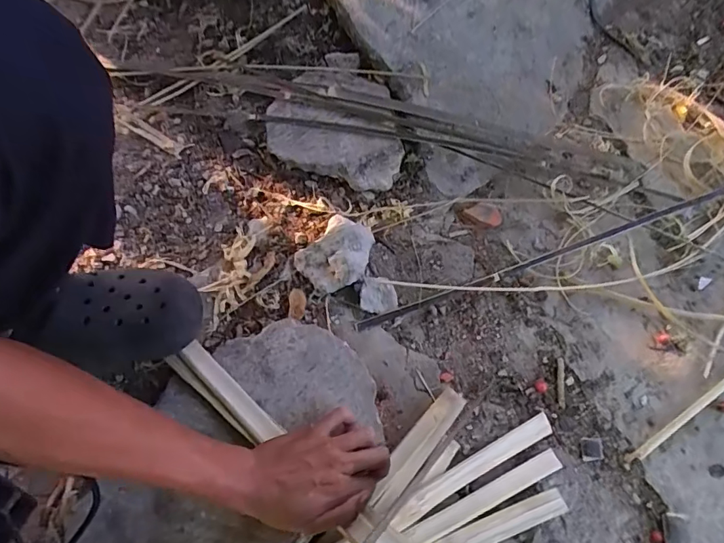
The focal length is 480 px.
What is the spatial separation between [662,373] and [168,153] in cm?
80.7

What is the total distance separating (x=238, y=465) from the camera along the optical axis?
45.7 centimetres

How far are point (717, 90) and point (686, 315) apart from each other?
16.60 inches

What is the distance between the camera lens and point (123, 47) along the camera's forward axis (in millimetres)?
924

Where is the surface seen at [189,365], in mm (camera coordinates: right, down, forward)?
(-208, 114, 575)

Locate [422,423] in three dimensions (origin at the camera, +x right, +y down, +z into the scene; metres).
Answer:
(0.076, 0.192, 0.600)

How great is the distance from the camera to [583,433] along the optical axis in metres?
0.619

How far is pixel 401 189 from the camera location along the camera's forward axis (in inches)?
28.56

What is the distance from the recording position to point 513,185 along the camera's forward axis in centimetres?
74.3

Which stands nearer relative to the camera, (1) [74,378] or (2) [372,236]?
(1) [74,378]

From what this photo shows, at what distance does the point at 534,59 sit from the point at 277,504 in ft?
2.596

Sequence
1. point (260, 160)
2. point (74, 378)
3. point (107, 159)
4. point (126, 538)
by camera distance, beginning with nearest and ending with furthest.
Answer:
1. point (74, 378)
2. point (107, 159)
3. point (126, 538)
4. point (260, 160)

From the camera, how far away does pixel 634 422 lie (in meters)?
0.627

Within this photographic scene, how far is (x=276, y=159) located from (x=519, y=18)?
1.631 ft

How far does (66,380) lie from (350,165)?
482 mm

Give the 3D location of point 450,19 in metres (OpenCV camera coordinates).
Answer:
(0.149, -0.423, 0.797)

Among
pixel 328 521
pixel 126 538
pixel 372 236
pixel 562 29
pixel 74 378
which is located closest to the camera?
pixel 74 378

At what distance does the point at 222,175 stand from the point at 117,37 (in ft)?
1.452

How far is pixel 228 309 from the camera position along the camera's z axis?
64.7 centimetres

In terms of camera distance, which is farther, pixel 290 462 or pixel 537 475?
pixel 537 475

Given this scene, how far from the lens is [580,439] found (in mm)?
616

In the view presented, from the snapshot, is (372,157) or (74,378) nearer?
(74,378)

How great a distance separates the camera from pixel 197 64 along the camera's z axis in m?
0.837
